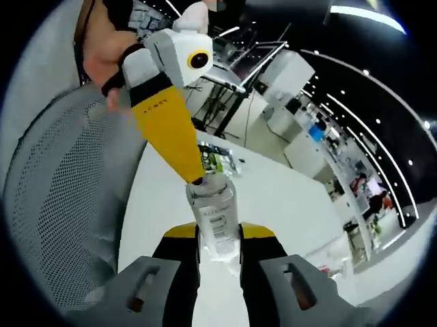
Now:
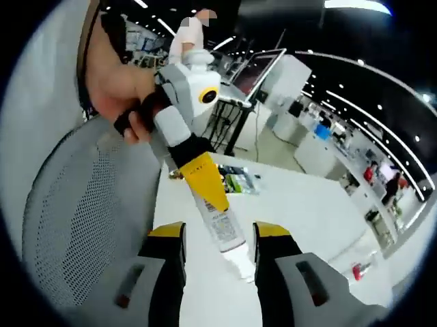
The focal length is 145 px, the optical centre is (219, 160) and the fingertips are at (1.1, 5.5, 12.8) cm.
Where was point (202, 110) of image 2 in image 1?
[191, 78]
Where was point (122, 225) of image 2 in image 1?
[101, 192]
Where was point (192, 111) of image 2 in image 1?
[181, 78]
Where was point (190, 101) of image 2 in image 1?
[177, 65]
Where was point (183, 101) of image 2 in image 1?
[169, 63]
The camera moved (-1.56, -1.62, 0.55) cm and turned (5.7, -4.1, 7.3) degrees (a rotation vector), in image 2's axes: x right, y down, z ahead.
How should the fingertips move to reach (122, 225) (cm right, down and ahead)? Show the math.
Same point in image 1: (101, 192)
Lens distortion: too large to triangulate
Depth ≈ 19.8 cm
Right of the camera ≈ -17.5 cm
Down from the camera ≈ 11.7 cm
From the fingertips = (right, down, depth) − fingertips = (-17.5, 11.7, 19.8) − (1.1, 5.5, 12.8) = (-18.6, 6.2, 7.0) cm
Between the fingers? no
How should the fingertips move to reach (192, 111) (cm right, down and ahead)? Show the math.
Same point in image 1: (181, 78)
Lens distortion: too large to triangulate
Depth ≈ 17.7 cm
Right of the camera ≈ -3.4 cm
Down from the camera ≈ -6.4 cm
From the fingertips = (right, down, depth) − fingertips = (-3.4, -6.4, 17.7) − (1.1, 5.5, 12.8) = (-4.5, -11.9, 4.9) cm
Between the fingers? no
